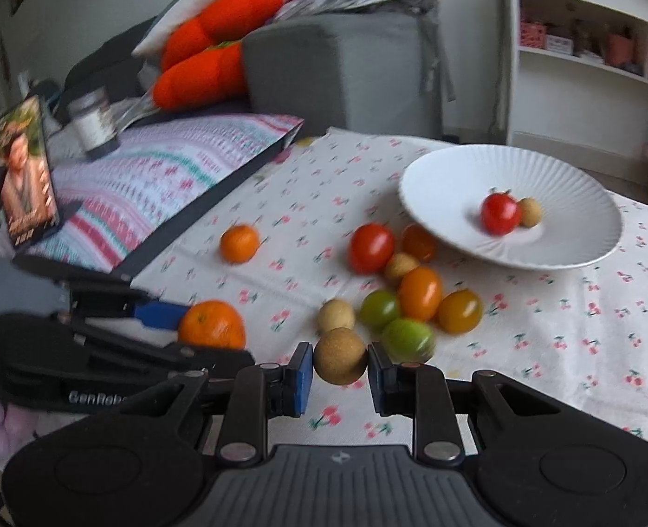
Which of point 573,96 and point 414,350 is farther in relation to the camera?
point 573,96

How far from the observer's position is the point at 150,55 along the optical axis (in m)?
0.697

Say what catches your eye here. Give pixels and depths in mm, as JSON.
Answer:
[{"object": "white plate", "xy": [569, 252], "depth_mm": 217}, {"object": "brown longan", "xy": [340, 355], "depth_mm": 131}]

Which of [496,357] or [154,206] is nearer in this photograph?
[496,357]

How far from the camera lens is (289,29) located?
0.436 metres

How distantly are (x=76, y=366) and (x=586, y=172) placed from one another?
1.506 metres

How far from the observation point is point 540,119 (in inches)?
41.58

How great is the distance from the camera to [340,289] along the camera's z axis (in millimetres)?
272

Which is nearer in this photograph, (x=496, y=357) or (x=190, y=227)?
(x=496, y=357)

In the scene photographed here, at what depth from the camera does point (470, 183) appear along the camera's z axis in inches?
13.00

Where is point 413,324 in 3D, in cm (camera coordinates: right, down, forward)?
(5.5, 3.7, 20.5)

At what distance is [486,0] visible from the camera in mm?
828

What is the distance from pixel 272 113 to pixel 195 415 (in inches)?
22.20

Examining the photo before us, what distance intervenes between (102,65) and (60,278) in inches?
82.94

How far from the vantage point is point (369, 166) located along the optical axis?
43.4 centimetres

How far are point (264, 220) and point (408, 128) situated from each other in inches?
21.99

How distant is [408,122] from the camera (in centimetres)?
76.8

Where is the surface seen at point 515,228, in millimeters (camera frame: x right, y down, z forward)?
(178, -34, 285)
